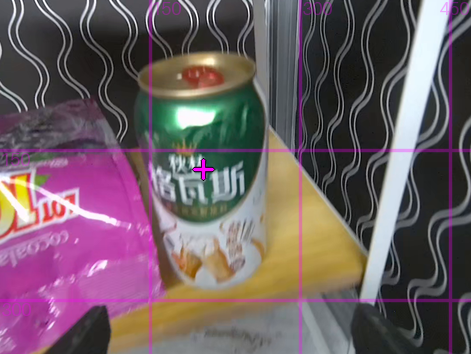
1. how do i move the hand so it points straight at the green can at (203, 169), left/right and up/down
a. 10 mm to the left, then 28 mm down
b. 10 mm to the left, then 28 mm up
b
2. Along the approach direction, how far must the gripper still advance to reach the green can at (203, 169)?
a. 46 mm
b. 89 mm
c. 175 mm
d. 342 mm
a
